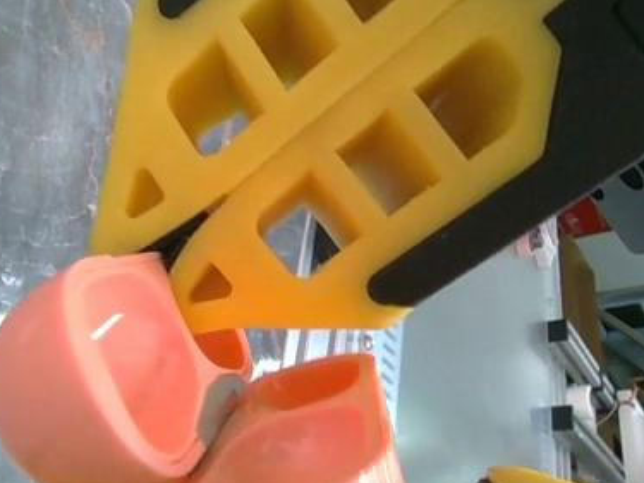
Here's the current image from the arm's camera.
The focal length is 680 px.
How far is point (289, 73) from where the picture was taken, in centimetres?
about 9.0 cm
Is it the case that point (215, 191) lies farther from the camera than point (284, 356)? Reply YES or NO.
NO
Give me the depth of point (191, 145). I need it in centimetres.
about 8.2 cm
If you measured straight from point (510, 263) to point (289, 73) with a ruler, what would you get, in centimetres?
about 72.5 cm
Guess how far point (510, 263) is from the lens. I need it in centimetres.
about 77.7 cm
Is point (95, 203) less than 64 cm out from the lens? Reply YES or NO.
YES
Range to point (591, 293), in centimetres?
about 349.4 cm
